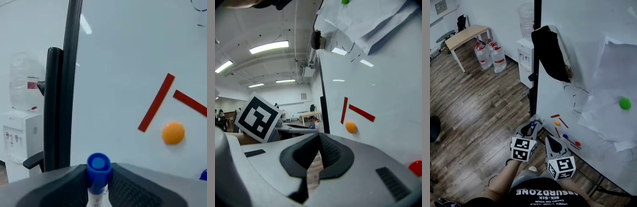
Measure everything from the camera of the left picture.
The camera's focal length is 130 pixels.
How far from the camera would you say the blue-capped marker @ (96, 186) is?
9.9 cm
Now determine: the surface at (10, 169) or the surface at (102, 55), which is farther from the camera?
the surface at (10, 169)
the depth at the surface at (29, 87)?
97.0 cm
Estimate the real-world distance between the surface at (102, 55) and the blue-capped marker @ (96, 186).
14.7 cm
